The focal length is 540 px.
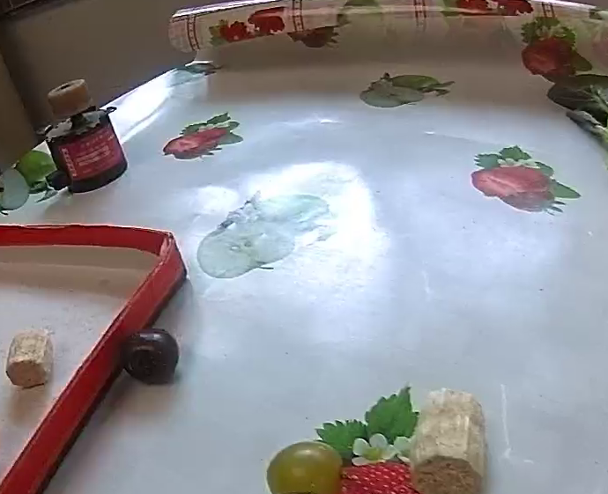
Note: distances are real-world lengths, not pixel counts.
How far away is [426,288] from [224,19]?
42.2 centimetres

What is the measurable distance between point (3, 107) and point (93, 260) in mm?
1844

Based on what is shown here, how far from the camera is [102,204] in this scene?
0.41 meters

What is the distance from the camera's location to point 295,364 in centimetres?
24.6

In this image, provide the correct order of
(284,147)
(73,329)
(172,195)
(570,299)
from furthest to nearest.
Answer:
(284,147) → (172,195) → (73,329) → (570,299)

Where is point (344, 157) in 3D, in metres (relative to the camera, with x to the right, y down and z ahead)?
(0.031, -0.069, 0.407)

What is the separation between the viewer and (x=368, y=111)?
18.72 inches

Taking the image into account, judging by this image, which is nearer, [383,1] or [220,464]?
[220,464]

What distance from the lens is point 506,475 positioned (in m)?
0.19

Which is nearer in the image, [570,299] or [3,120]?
[570,299]

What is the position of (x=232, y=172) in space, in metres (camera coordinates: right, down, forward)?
(-0.053, -0.058, 0.411)

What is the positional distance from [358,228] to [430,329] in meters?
0.09

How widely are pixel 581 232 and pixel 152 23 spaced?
63.40 inches

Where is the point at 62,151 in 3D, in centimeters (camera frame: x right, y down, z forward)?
(-19.4, -8.8, 41.5)

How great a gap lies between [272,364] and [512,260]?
0.479ft

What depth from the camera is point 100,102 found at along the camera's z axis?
1892mm

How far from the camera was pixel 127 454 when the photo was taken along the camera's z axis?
0.21 meters

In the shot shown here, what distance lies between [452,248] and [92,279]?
216 millimetres

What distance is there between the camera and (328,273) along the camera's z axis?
11.64 inches

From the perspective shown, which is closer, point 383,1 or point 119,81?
point 383,1

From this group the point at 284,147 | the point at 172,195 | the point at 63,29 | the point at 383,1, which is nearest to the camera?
the point at 172,195

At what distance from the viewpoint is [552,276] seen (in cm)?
27.5

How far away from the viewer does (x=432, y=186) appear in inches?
14.11
